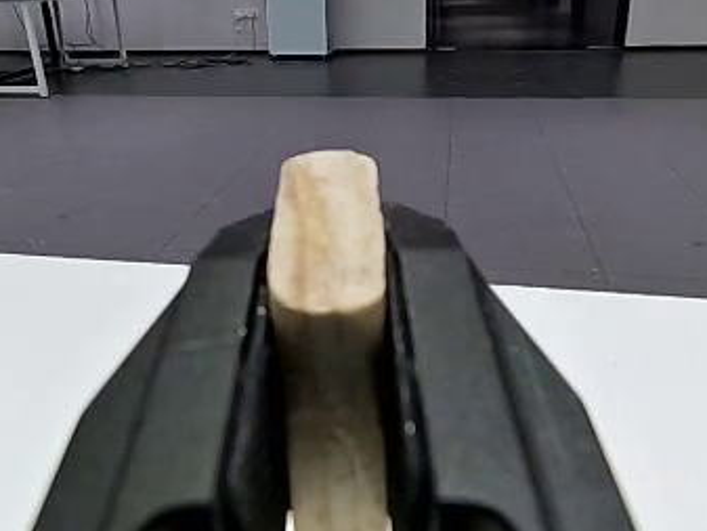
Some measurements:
(1) What is the depth value of the surface at (275, 217)? Report lengths in mm.
Solution: 82 mm
(2) Find the distance between the short pale wooden bar at (334, 227) and the camera. Report lengths in mm.
Solution: 80 mm
(3) In this image, which is closer: the surface at (695, 485) or the surface at (212, 290)?
Solution: the surface at (212, 290)
(4) closest to cam between the surface at (317, 328) and the surface at (122, 309)?
Solution: the surface at (317, 328)
(5) how about the surface at (563, 307), is it farther than 730 mm from the camera
Solution: no
(6) Give the depth of the surface at (225, 385) relative to the camera. Report lengths in mm.
Solution: 63 mm
